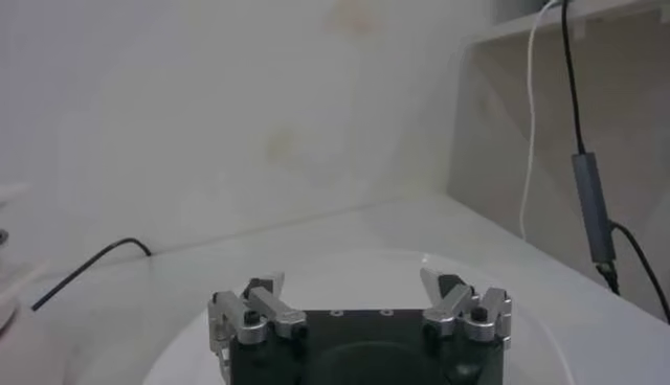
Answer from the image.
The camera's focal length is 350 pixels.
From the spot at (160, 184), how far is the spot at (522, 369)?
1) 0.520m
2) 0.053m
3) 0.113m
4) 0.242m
1

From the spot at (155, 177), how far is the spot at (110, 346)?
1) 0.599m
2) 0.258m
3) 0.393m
2

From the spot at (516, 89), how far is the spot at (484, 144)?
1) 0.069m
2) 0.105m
2

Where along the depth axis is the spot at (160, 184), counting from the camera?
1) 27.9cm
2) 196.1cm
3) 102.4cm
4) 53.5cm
4

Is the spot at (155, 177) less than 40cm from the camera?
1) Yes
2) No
2

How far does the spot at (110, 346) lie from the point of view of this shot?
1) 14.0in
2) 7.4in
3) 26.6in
1

